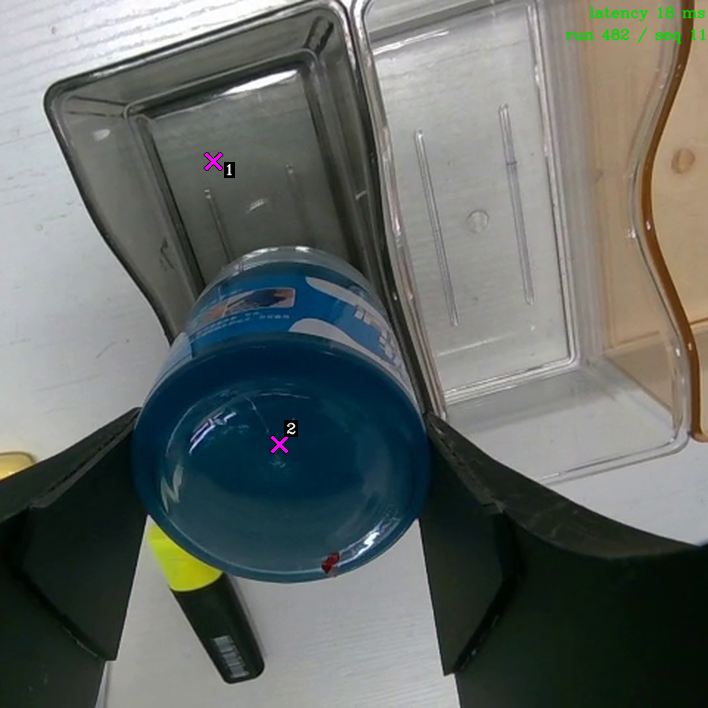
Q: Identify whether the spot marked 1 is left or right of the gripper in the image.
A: left
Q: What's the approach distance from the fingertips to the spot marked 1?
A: 4.3 inches
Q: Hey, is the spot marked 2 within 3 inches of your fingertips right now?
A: yes
